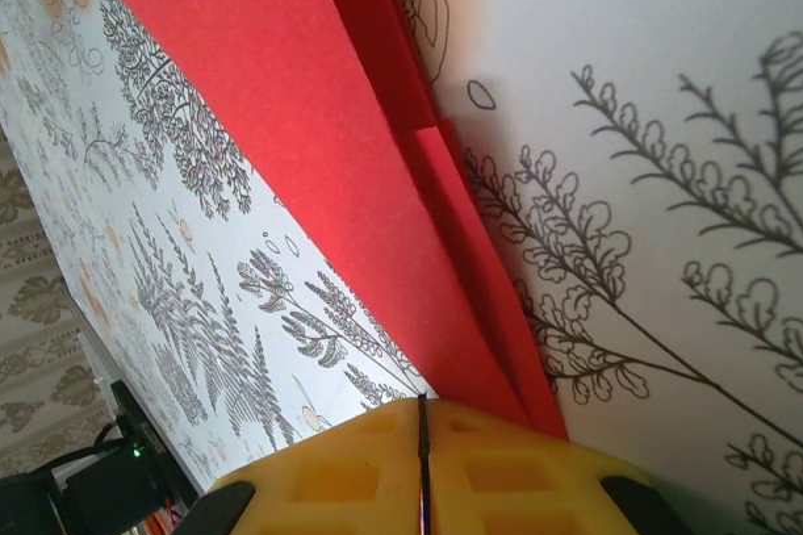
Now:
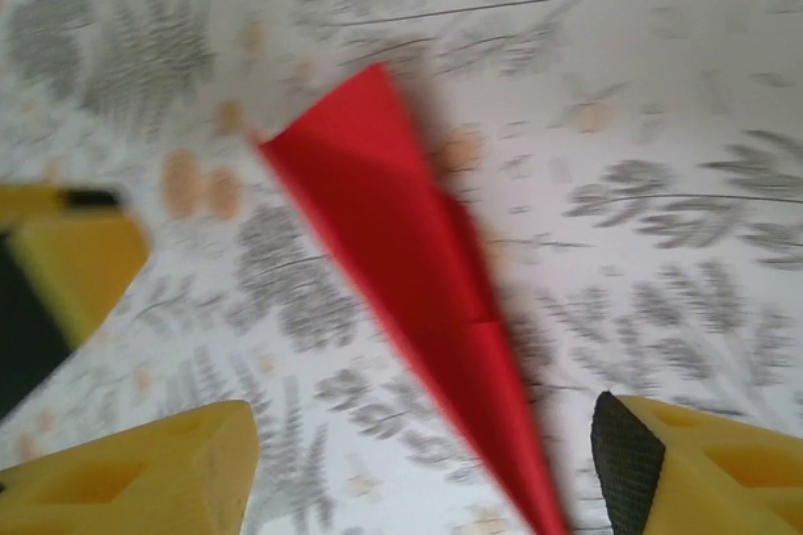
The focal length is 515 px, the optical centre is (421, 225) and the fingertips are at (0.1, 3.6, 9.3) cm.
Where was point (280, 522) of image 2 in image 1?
[257, 426]
